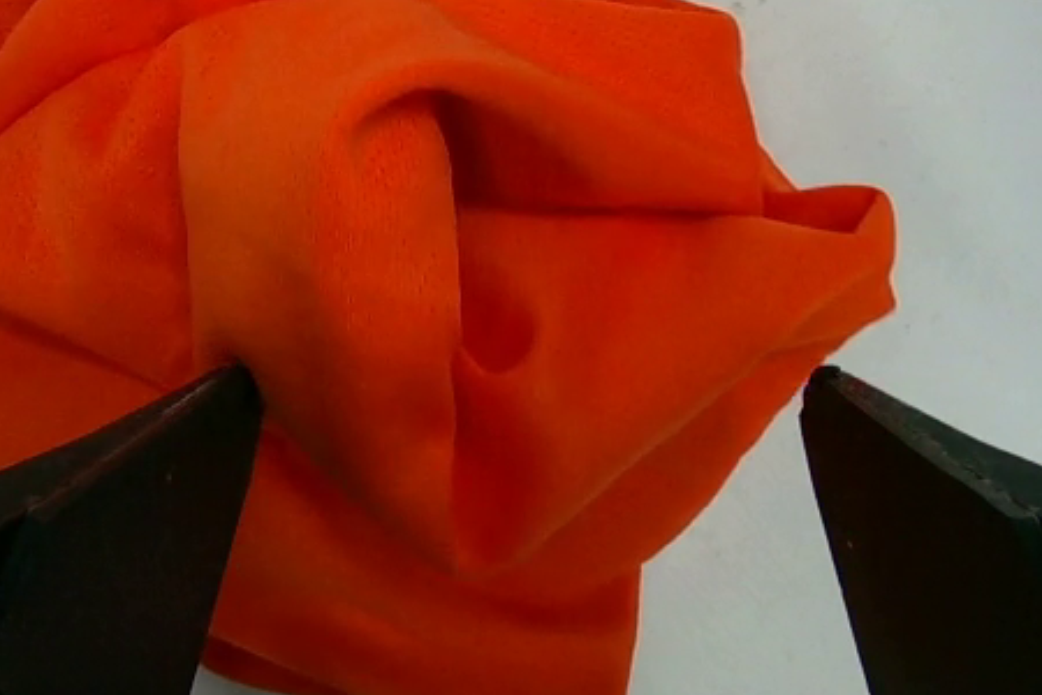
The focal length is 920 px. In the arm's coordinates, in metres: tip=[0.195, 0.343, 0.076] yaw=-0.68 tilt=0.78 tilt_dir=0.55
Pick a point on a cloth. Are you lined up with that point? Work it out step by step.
Cloth: at (158, 105)
Where the gripper would land if lowered vertically: (524, 390)
Gap right in the image ≈ -0.055 m
Gap up in the image ≈ 0.047 m
Image right, in the arm's axes = (cos(yaw), sin(yaw)) = (cos(-0.68), sin(-0.68)) = (0.778, -0.629)
Image up, in the arm's axes = (-sin(yaw), cos(yaw)) = (0.629, 0.778)
Move = gap right × image right + gap up × image up = -0.055 × (0.778, -0.629) + 0.047 × (0.629, 0.778) = (-0.013, 0.071) m
New position = tip + move = (0.195, 0.343) + (-0.013, 0.071) = (0.182, 0.414) m
Length of the move = √((-0.013)² + 0.071²) = 0.072 m
Lined up (within 0.02 m)? 0.072 ≥ 0.02, so no
